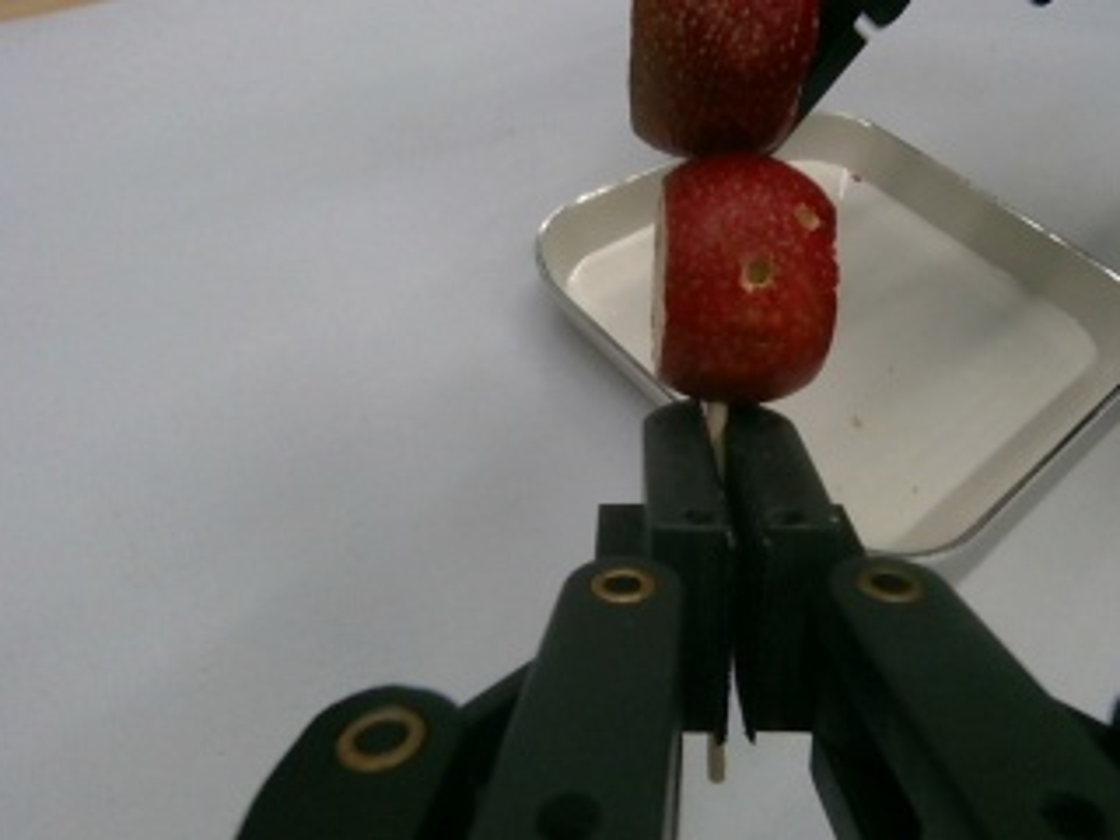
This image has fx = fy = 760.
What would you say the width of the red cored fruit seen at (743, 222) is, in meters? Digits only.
0.022
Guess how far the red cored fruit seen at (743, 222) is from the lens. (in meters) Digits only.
0.088
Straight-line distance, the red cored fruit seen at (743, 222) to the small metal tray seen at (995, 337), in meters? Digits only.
0.184
